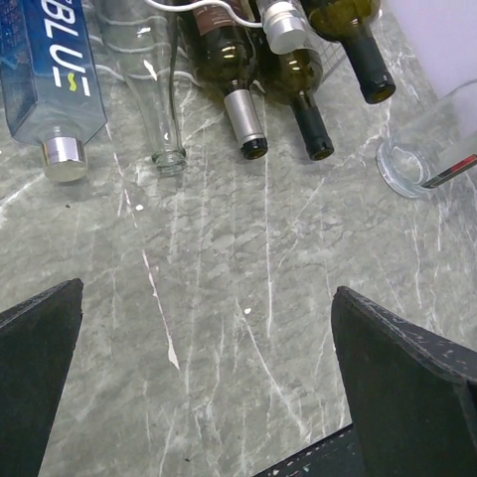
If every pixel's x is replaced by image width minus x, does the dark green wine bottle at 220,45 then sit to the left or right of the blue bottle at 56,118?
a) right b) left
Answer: b
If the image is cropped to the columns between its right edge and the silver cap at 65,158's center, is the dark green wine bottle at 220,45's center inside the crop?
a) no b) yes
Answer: b
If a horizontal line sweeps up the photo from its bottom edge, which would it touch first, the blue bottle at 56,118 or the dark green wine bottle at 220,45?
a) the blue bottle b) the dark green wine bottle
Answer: a
